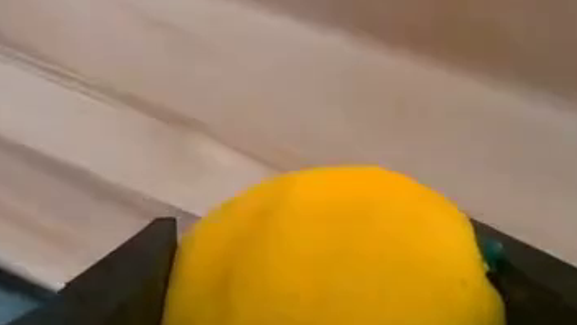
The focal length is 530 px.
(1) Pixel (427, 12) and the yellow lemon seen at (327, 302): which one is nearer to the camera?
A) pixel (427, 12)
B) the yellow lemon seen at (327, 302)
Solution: B)
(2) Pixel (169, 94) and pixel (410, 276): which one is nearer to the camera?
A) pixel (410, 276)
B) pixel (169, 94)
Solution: A)
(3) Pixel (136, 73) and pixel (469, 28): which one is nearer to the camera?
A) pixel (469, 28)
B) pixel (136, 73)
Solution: A)
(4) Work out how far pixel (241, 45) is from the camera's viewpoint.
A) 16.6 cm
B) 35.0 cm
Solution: A)
